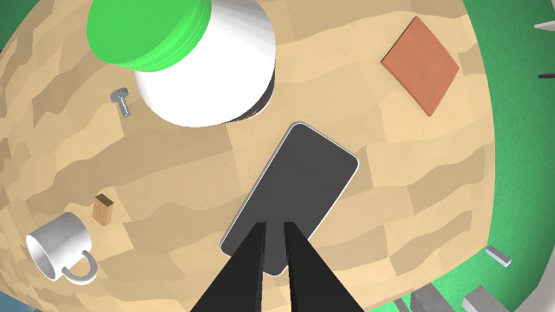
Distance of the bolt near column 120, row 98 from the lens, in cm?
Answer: 17.0cm.
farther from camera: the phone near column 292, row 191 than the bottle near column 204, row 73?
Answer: Yes.
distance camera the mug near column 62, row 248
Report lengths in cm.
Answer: 15.8cm.
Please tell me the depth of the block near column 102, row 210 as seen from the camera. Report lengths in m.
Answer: 0.190m.
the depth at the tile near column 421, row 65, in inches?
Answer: 7.0in.
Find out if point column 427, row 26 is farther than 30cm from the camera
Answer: No.
